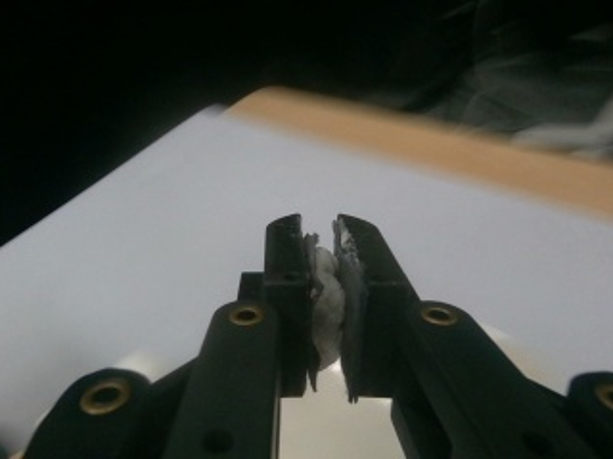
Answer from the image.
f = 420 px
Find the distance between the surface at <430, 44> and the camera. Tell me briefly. About 145.2 cm.
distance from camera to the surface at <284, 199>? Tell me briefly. 39.2 cm.
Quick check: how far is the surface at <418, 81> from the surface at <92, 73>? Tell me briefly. approx 110.9 cm
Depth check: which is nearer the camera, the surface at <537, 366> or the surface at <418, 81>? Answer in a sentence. The surface at <537, 366> is nearer.
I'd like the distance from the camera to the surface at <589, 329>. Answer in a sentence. I'd estimate 26.0 cm.
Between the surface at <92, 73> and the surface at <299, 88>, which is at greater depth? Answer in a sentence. The surface at <299, 88>, it's more distant.
